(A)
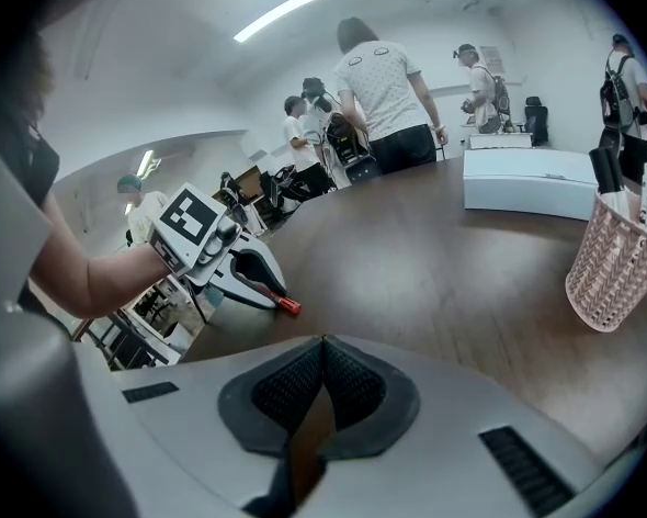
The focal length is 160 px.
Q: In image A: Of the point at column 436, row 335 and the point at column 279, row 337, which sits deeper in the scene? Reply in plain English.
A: the point at column 279, row 337
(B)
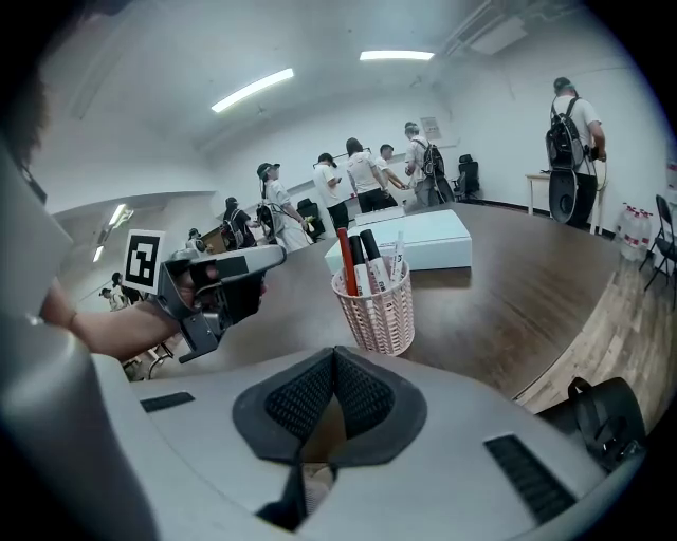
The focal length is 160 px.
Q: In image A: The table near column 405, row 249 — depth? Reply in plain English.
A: Looks like 23.0 centimeters.
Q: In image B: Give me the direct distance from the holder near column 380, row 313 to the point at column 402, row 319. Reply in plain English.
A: About 3.1 centimeters.
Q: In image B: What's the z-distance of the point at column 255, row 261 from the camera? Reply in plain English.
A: It's roughly 16.5 centimeters from the lens.
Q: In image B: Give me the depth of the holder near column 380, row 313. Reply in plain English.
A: 14.5 centimeters.
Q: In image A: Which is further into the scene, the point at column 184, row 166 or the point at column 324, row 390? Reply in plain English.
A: The point at column 184, row 166 is more distant.
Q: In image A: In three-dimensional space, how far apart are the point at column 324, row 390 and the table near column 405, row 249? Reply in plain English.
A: About 20.8 centimeters, straight-line.
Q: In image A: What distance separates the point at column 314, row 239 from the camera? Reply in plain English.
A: Estimated at 38.2 centimeters.
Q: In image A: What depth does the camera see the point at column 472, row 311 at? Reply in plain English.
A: Maybe 12.4 centimeters.
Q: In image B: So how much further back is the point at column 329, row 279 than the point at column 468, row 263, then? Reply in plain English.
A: Roughly 15.5 centimeters.
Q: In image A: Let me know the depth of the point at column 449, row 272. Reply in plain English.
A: Around 16.8 centimeters.
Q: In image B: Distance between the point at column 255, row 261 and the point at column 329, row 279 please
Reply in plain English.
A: Around 26.2 centimeters, point to point.
